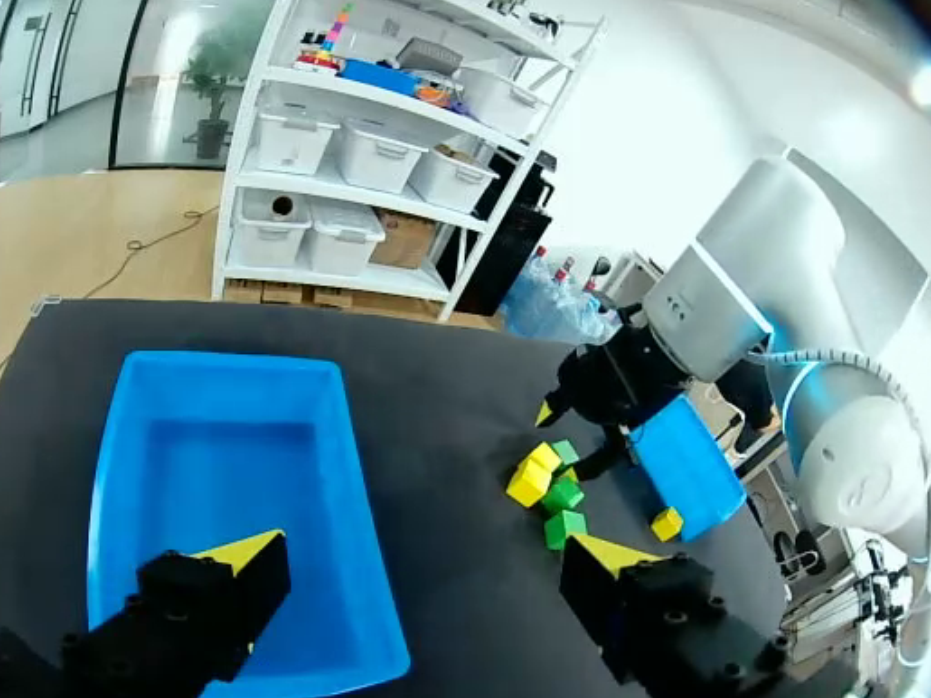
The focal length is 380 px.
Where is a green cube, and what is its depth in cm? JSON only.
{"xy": [564, 525], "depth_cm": 32.9}
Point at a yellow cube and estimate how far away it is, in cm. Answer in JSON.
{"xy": [528, 485], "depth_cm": 35.4}
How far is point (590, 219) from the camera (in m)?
2.161
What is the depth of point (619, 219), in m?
2.194
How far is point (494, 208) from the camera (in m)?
1.521
